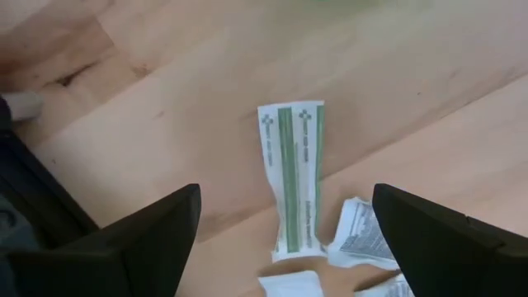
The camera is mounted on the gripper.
Query: Is the gripper going to be short of the green-striped strip packet at (294, 175) even after moving 4 inches in the direction it points?
Result: no
